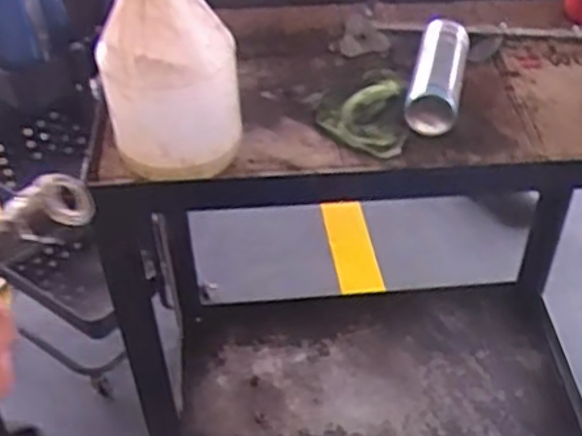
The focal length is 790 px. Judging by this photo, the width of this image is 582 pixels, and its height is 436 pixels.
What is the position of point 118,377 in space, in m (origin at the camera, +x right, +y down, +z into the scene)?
(-0.357, 0.333, 1.691)

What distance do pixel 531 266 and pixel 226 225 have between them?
67.5 cm

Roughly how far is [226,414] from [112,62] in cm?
93.1

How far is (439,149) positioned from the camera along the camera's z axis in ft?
3.256

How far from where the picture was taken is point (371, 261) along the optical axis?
178.2 centimetres

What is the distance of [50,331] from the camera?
5.631ft

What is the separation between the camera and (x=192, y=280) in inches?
70.83

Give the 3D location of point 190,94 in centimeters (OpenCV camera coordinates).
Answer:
(-10.6, -13.1, 85.9)

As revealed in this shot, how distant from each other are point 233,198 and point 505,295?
982 millimetres

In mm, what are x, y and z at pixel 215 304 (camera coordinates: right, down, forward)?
(-166, 193, 1787)

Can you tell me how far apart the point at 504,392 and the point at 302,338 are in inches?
16.94

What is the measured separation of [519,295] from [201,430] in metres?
0.738

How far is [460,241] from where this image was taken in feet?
6.360

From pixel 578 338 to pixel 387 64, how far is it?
2.944ft

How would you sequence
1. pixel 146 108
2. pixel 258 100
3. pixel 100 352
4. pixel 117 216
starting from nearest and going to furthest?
pixel 146 108 < pixel 117 216 < pixel 258 100 < pixel 100 352

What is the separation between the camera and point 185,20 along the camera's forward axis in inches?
33.34

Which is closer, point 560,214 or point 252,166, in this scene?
point 252,166

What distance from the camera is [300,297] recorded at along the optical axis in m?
1.788

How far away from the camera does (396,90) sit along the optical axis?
1.055 m

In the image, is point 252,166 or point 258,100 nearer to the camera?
point 252,166

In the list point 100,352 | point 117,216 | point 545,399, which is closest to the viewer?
point 117,216

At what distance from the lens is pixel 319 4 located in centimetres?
121.7

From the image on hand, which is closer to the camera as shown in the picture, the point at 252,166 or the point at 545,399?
the point at 252,166
